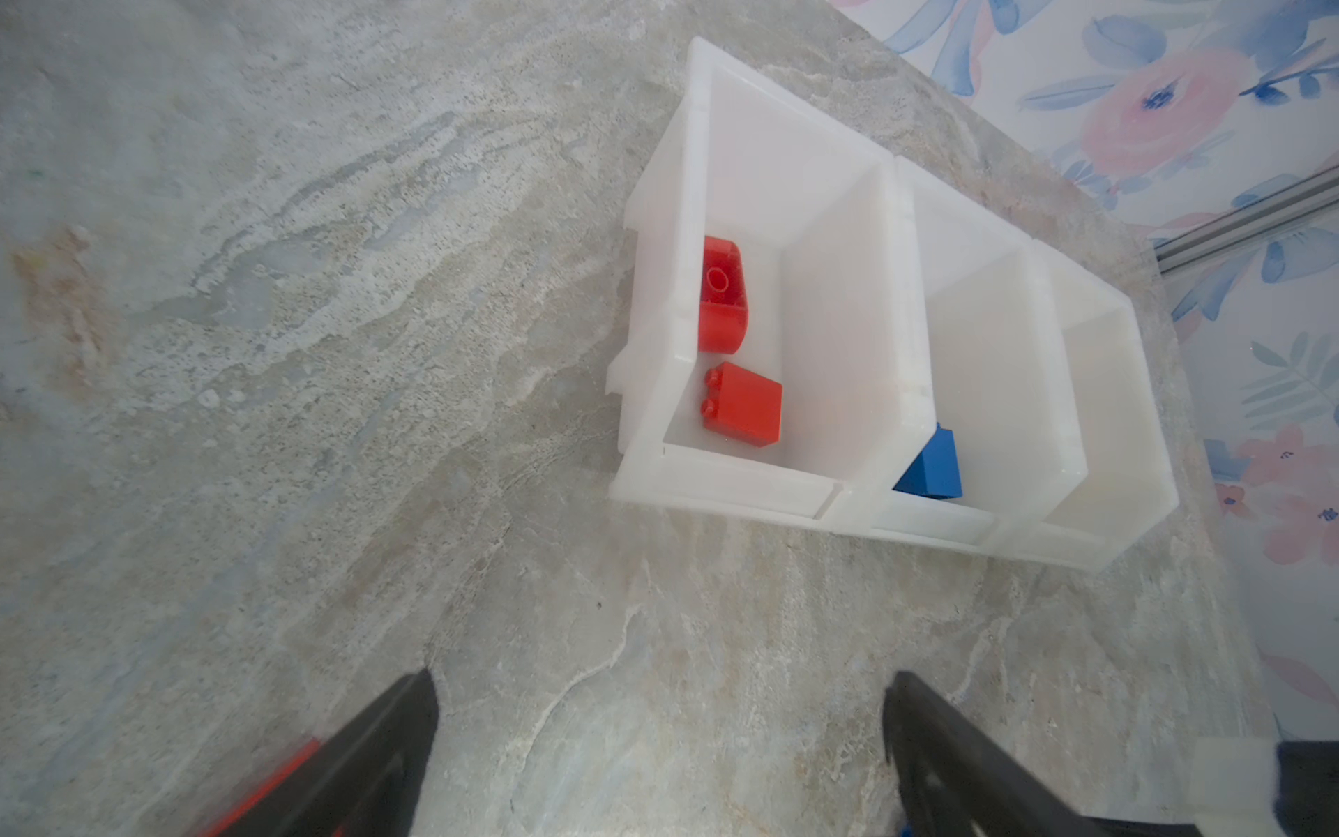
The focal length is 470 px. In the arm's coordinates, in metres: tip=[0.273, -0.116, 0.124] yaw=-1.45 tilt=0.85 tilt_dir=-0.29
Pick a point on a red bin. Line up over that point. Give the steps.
Red bin: pixel (723, 493)
Going straight down, the gripper lands at: (537, 641)
Error right in the image ≈ 0.069 m
Error up in the image ≈ 0.056 m
Image right, in the arm's axes = (cos(yaw), sin(yaw)) = (cos(-1.45), sin(-1.45)) = (0.121, -0.993)
Image up, in the arm's axes = (-sin(yaw), cos(yaw)) = (0.993, 0.121)
Move = error right * image right + error up * image up = 0.069 * (0.121, -0.993) + 0.056 * (0.993, 0.121) = (0.064, -0.062) m
Goal = tip + move = (0.273, -0.116) + (0.064, -0.062) = (0.337, -0.178) m
Length of the move = sqrt(0.064^2 + (-0.062)^2) = 0.089 m
Lined up already (within 0.02 m)? 0.089 >= 0.02, so no
